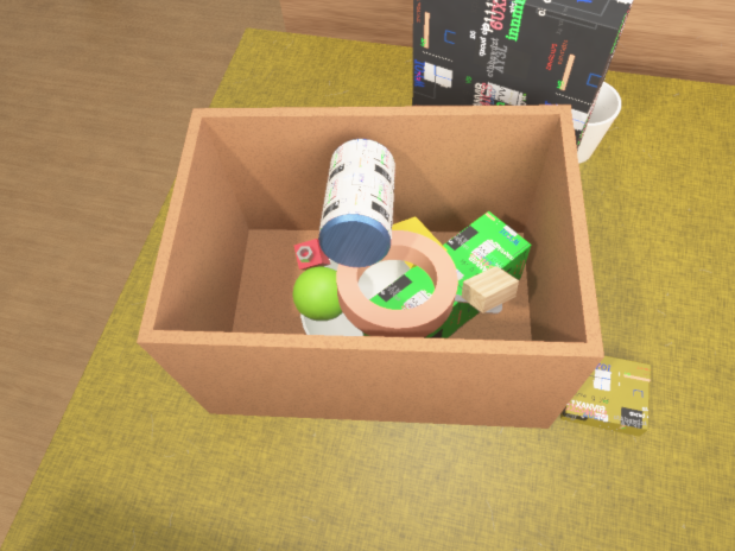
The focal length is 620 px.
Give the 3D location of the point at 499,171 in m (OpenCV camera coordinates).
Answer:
(0.145, -0.114, 0.692)

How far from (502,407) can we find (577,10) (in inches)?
14.99

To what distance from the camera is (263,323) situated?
761 mm

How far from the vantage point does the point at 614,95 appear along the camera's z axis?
78.9 centimetres

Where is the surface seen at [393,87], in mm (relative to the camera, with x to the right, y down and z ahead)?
(39, -282, 935)

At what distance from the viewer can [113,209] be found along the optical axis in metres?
1.747

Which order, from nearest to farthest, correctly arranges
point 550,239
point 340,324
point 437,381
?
point 437,381 < point 550,239 < point 340,324

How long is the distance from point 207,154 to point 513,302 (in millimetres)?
393

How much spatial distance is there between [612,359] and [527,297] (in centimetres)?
12.0

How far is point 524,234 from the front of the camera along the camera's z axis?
0.794m

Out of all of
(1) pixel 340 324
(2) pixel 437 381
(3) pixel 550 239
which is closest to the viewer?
(2) pixel 437 381

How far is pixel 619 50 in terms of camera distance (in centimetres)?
108.6

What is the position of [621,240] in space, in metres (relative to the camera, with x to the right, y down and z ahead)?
(0.318, -0.044, 0.790)

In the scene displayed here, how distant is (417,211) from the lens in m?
0.770

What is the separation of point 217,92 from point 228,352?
0.559 metres

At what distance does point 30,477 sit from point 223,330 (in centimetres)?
99.3

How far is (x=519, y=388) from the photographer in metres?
0.572

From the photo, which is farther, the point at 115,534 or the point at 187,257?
the point at 115,534

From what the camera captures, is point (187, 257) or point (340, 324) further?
point (340, 324)

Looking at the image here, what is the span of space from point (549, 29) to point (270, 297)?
1.420 feet

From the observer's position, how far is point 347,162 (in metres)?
0.596

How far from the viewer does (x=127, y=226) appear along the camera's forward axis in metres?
1.717
